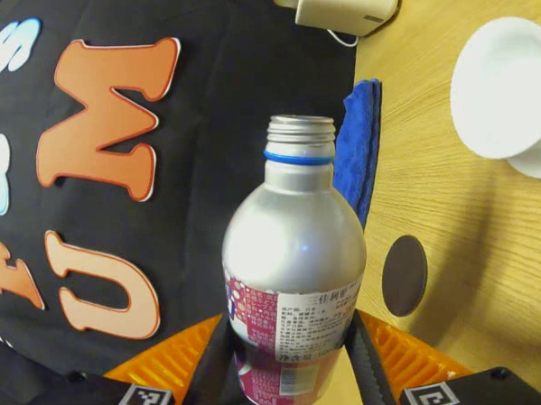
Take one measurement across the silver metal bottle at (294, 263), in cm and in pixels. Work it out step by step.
Real size ≈ 5.5 cm
Opposite edges: (222, 263), (365, 263)
Apparent size = 365 − 222 = 143 px
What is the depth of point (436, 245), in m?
0.22
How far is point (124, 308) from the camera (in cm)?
54.4
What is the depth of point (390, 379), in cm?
7.8
